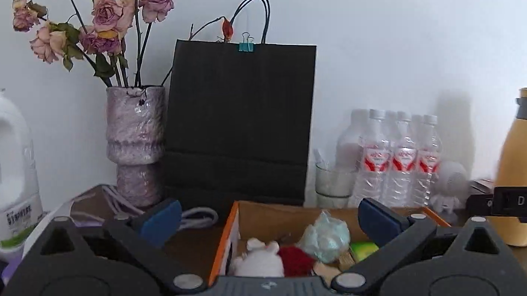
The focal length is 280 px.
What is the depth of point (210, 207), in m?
0.471
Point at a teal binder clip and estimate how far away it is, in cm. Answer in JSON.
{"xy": [246, 47], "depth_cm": 45.2}
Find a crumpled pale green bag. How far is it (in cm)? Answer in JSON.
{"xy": [325, 236], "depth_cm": 35.9}
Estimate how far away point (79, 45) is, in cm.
44.6
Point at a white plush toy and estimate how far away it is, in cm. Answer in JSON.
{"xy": [260, 259], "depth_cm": 29.1}
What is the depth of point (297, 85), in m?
0.440
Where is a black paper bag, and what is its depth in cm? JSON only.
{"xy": [240, 121], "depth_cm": 45.6}
